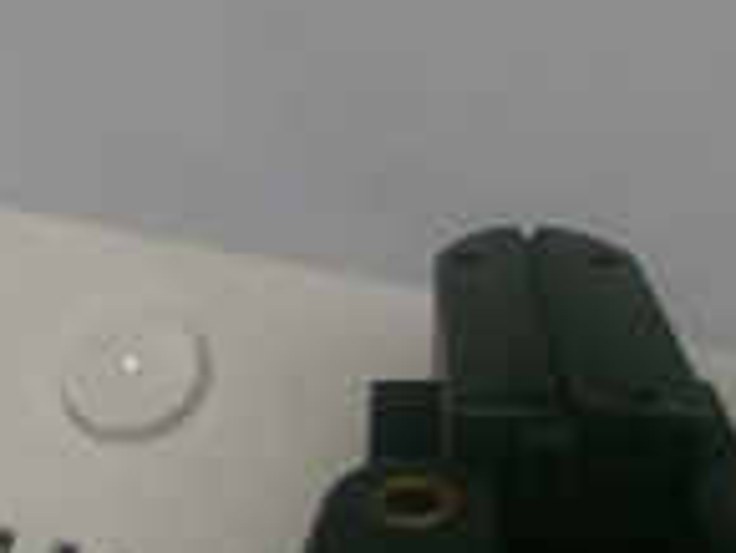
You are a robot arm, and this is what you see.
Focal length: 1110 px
Operator: Where in the image do you see a round button, and how far from the camera (in millimeters)?
Robot: x=139, y=372, 113 mm
Operator: Find the distance between the point at x=530, y=246 and the camera. Measure in millimeters.
Robot: 104
